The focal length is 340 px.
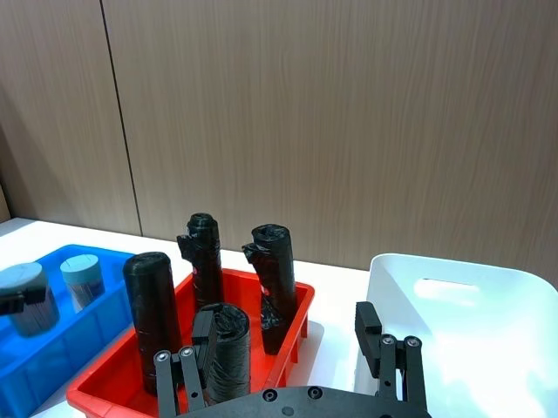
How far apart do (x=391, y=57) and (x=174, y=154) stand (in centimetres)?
41.6

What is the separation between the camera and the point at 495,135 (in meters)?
0.492

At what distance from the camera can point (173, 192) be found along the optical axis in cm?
69.4

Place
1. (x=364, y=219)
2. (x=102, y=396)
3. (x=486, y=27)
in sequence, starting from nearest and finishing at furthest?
(x=102, y=396), (x=486, y=27), (x=364, y=219)

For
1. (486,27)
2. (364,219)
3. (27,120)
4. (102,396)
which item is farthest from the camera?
(27,120)

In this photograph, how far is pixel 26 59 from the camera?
676 mm

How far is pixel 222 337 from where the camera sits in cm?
24.1

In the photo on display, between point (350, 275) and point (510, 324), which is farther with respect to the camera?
point (350, 275)

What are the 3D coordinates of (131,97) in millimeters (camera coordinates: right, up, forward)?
(-275, 212, 643)

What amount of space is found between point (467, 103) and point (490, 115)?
3.6cm

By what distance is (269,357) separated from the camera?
0.426m

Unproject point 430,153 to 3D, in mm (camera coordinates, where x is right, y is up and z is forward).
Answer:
(236, 86, 527)

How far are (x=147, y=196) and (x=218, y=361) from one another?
0.545m

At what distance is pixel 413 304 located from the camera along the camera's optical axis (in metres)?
0.453

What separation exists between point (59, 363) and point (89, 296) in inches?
4.66

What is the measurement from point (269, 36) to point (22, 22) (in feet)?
1.621

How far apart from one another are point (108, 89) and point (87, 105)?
0.066 metres

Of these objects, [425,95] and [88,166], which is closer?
[425,95]

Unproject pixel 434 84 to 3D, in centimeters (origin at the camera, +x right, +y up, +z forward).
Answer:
(22.6, 18.1, 49.1)

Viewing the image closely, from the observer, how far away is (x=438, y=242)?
573 millimetres

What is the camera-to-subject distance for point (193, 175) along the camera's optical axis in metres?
0.666

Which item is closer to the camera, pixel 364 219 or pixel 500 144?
pixel 500 144

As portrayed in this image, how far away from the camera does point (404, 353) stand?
0.134m
